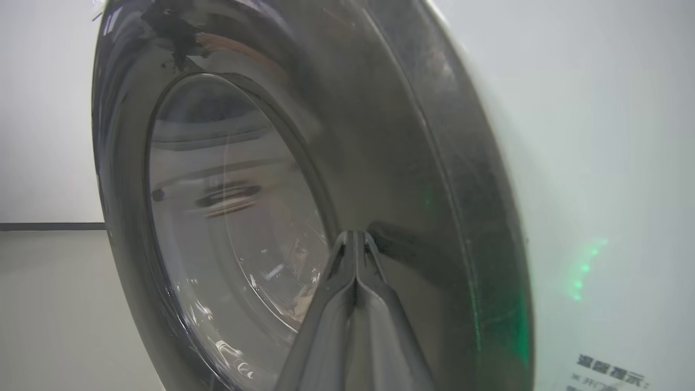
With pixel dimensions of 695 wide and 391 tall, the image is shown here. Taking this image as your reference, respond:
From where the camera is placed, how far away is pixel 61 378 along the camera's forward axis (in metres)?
0.602

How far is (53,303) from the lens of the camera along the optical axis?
0.733 metres

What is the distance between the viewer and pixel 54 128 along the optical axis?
1034mm
